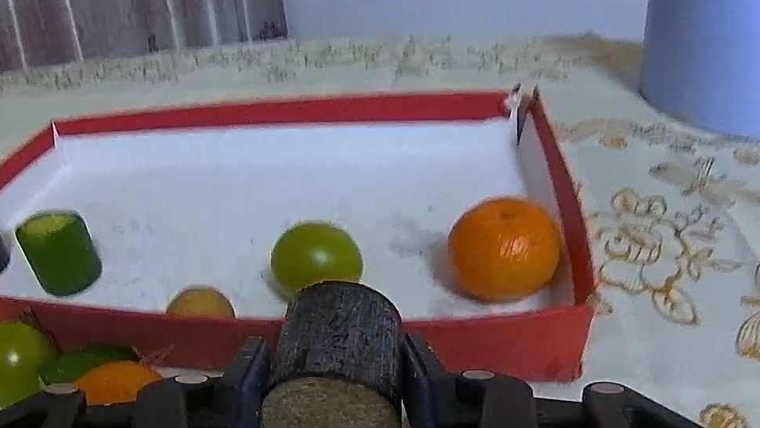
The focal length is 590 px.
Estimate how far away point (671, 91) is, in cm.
38.5
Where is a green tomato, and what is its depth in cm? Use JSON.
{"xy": [13, 368], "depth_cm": 19.0}
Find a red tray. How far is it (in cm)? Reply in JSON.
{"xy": [563, 172], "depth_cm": 25.2}
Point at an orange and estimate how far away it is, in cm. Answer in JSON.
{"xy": [114, 380], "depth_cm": 16.1}
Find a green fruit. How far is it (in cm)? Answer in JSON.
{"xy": [315, 256], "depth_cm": 22.7}
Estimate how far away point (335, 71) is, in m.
0.52
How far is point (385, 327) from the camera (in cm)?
12.7
